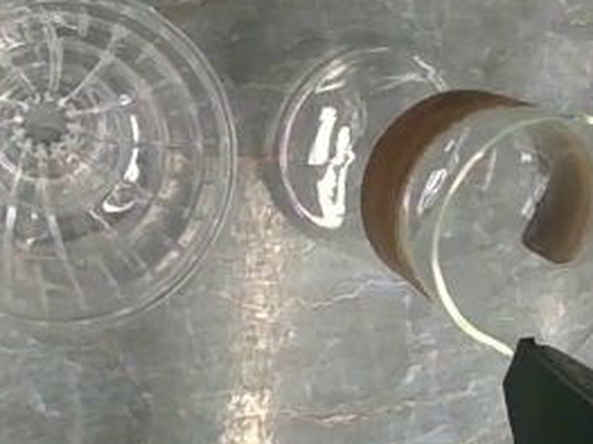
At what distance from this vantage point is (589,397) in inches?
4.65

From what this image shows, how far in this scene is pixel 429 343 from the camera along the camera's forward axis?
17.38 inches

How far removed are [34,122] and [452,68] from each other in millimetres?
172

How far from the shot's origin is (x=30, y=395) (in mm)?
388

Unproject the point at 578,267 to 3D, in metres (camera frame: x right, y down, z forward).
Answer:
(0.090, 0.015, 0.320)

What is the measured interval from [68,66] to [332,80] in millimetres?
105

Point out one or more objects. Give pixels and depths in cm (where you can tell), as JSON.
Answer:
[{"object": "ribbed glass dripper", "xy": [59, 149]}, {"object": "brown collar", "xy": [391, 190], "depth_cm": 30.4}]

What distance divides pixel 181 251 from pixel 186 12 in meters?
0.093

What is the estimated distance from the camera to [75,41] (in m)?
0.356

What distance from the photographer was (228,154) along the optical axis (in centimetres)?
38.5

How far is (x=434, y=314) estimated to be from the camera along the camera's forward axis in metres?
0.439

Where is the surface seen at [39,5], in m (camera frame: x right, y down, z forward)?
(-0.094, -0.078, 0.350)

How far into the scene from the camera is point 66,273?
37.7 centimetres

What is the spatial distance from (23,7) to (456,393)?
255mm

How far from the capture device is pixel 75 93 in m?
0.358
